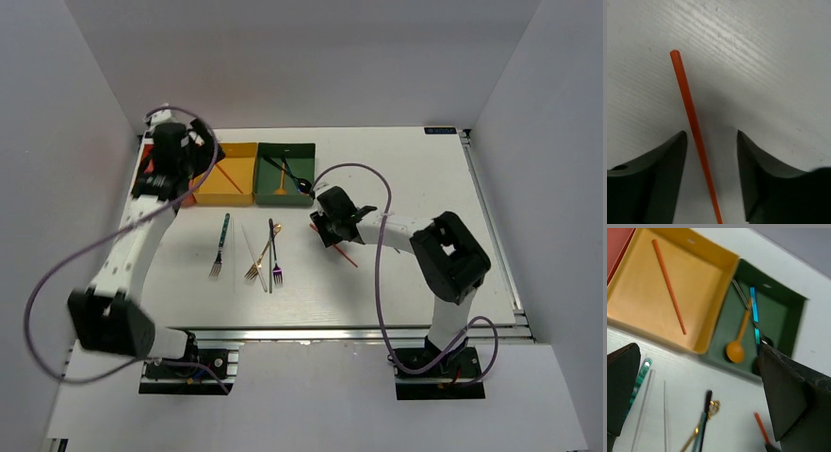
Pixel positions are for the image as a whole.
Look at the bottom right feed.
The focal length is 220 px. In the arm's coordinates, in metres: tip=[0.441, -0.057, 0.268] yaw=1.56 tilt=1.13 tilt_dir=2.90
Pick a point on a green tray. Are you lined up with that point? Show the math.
Green tray: at (776, 313)
Where the gripper would land if lowered vertically: (641, 358)
Gap right in the image ≈ 0.301 m
Gap up in the image ≈ 0.110 m
Image right, in the arm's axes = (cos(yaw), sin(yaw)) = (cos(1.56), sin(1.56)) = (0.011, 1.000)
Image up, in the arm's axes = (-sin(yaw), cos(yaw)) = (-1.000, 0.011)
Move = gap right · image right + gap up · image up = 0.301 · (0.011, 1.000) + 0.110 · (-1.000, 0.011) = (-0.107, 0.302) m
New position = tip + move = (0.441, -0.057) + (-0.107, 0.302) = (0.334, 0.245) m
Distance to move = √((-0.107)² + 0.302²) = 0.320 m
Lined up (within 0.02 m)? 0.320 ≥ 0.02, so no
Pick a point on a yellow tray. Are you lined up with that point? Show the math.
Yellow tray: at (639, 300)
Where the gripper would land if lowered vertically: (641, 358)
Gap right in the image ≈ -0.011 m
Gap up in the image ≈ 0.104 m
Image right, in the arm's axes = (cos(yaw), sin(yaw)) = (cos(1.56), sin(1.56)) = (0.011, 1.000)
Image up, in the arm's axes = (-sin(yaw), cos(yaw)) = (-1.000, 0.011)
Move = gap right · image right + gap up · image up = -0.011 · (0.011, 1.000) + 0.104 · (-1.000, 0.011) = (-0.104, -0.010) m
New position = tip + move = (0.441, -0.057) + (-0.104, -0.010) = (0.337, -0.067) m
Distance to move = √((-0.104)² + (-0.010)²) = 0.104 m
Lined up (within 0.02 m)? 0.104 ≥ 0.02, so no
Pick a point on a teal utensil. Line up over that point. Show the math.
Teal utensil: at (755, 313)
Where the gripper would land if lowered vertically: (641, 358)
Gap right in the image ≈ 0.237 m
Gap up in the image ≈ 0.103 m
Image right, in the arm's axes = (cos(yaw), sin(yaw)) = (cos(1.56), sin(1.56)) = (0.011, 1.000)
Image up, in the arm's axes = (-sin(yaw), cos(yaw)) = (-1.000, 0.011)
Move = gap right · image right + gap up · image up = 0.237 · (0.011, 1.000) + 0.103 · (-1.000, 0.011) = (-0.100, 0.238) m
New position = tip + move = (0.441, -0.057) + (-0.100, 0.238) = (0.341, 0.181) m
Distance to move = √((-0.100)² + 0.238²) = 0.258 m
Lined up before moving (within 0.02 m)? 0.258 ≥ 0.02, so no
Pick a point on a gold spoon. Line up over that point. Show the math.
Gold spoon: at (737, 347)
Where the gripper would land if lowered vertically: (641, 358)
Gap right in the image ≈ 0.187 m
Gap up in the image ≈ 0.025 m
Image right, in the arm's axes = (cos(yaw), sin(yaw)) = (cos(1.56), sin(1.56)) = (0.011, 1.000)
Image up, in the arm's axes = (-sin(yaw), cos(yaw)) = (-1.000, 0.011)
Move = gap right · image right + gap up · image up = 0.187 · (0.011, 1.000) + 0.025 · (-1.000, 0.011) = (-0.023, 0.187) m
New position = tip + move = (0.441, -0.057) + (-0.023, 0.187) = (0.418, 0.130) m
Distance to move = √((-0.023)² + 0.187²) = 0.188 m
Lined up before moving (within 0.02 m)? 0.188 ≥ 0.02, so no
